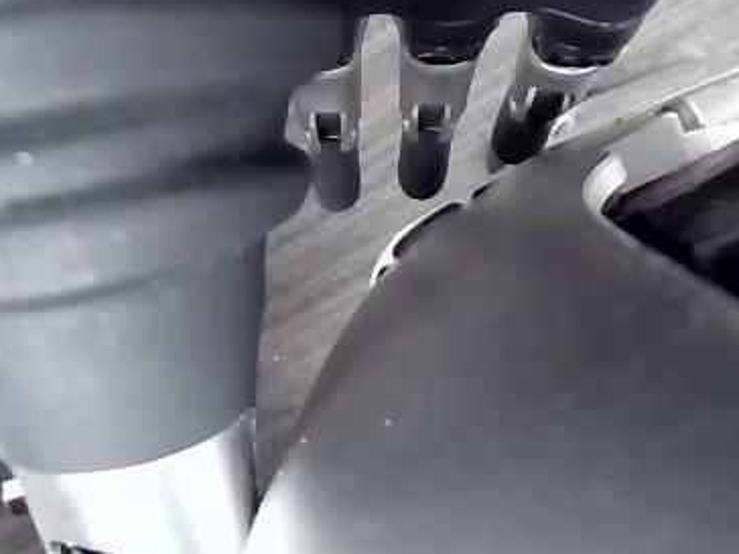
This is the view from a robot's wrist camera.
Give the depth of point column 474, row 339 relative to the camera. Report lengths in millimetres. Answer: ~57 millimeters
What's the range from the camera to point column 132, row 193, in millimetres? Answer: ~38 millimeters
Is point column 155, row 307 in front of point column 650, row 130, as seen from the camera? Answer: Yes
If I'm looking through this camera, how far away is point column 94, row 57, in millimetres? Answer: ~35 millimeters
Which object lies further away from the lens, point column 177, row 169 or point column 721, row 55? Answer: Point column 721, row 55
